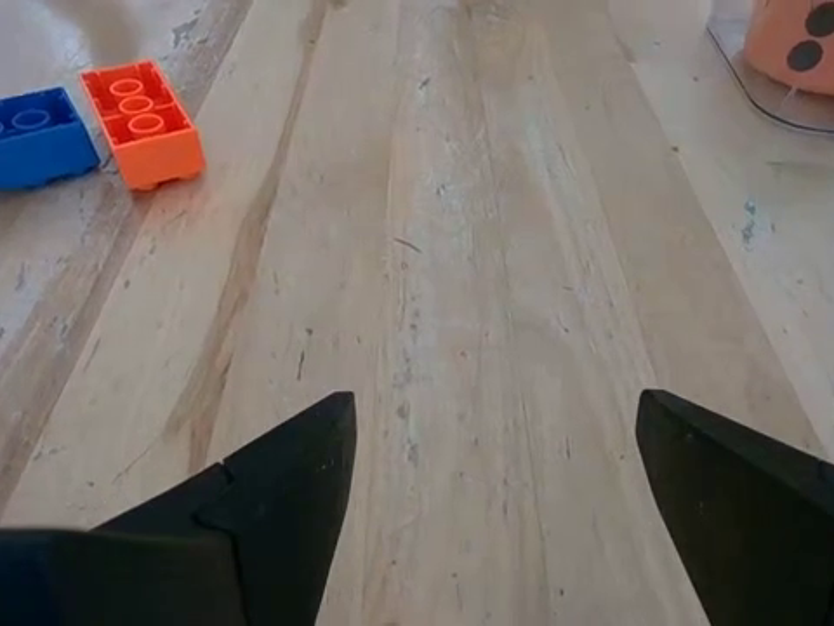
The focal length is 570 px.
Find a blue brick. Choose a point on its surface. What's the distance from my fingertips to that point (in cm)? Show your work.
Where the fingertips would meet: pixel (495, 414), depth ≈ 10.9 cm
Blue brick: pixel (11, 141), depth ≈ 20.7 cm
Ahead = object depth - fingertip depth = 20.7 - 10.9 = 9.8 cm
Right of the fingertips ≈ -17.0 cm
Down from the fingertips ≈ -8.4 cm
Total distance = √(ahead² + right² + down²) = √(9.8² + (-17.0)² + (-8.4)²) = 21.3 cm
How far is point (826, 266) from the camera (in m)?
0.232
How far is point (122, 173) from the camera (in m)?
0.217
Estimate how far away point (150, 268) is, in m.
0.202
